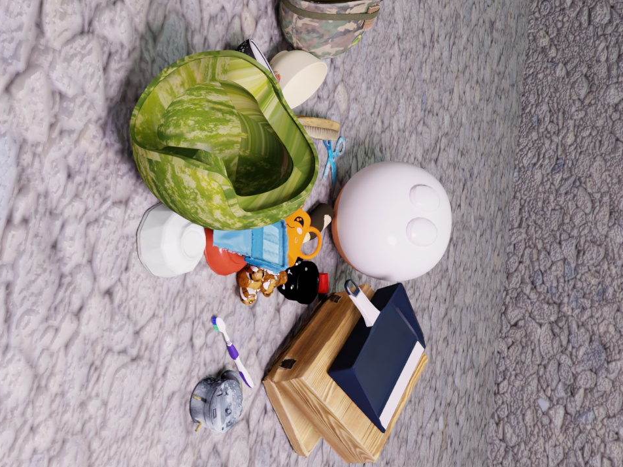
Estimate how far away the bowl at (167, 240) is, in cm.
90.7
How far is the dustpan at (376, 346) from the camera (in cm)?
115.1
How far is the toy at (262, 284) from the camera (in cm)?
109.8
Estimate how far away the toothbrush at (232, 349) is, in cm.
107.2
